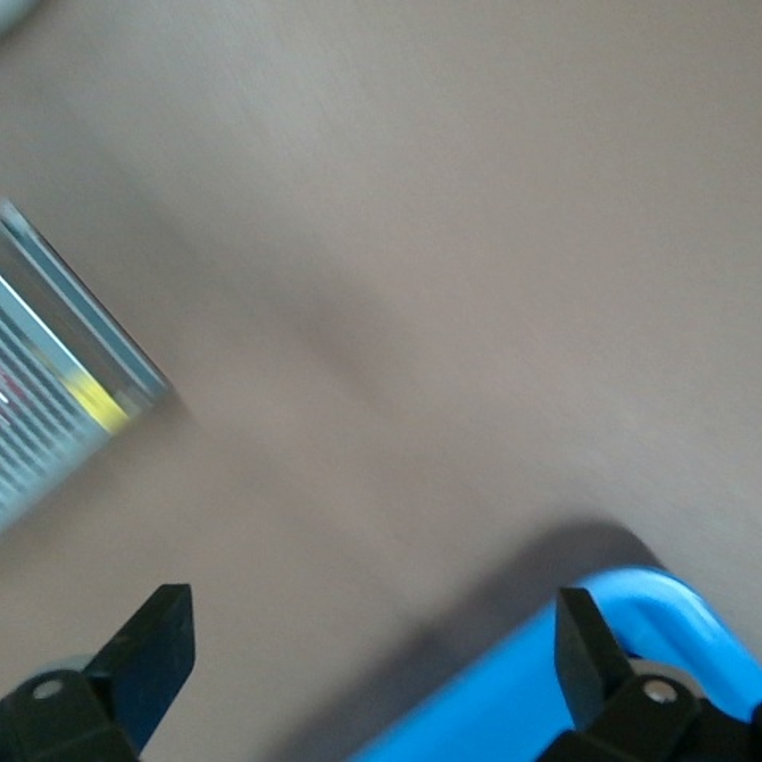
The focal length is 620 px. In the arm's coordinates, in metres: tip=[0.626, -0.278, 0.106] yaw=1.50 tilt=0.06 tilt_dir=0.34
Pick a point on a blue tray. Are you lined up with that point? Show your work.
Blue tray: at (646, 610)
Spot straight below the gripper: (383, 491)
Gap right in the picture ≈ 0.116 m
Gap up in the picture ≈ -0.054 m
Picture right, in the arm's axes = (cos(yaw), sin(yaw)) = (cos(1.50), sin(1.50)) = (0.071, 0.997)
Picture up, in the arm's axes = (-sin(yaw), cos(yaw)) = (-0.997, 0.071)
Move = gap right × picture right + gap up × picture up = 0.116 × (0.071, 0.997) + (-0.054) × (-0.997, 0.071) = (0.062, 0.112) m
New position = tip + move = (0.626, -0.278) + (0.062, 0.112) = (0.688, -0.166) m
Distance to move = √(0.062² + 0.112²) = 0.128 m
Lined up (within 0.02 m)? 0.128 ≥ 0.02, so no
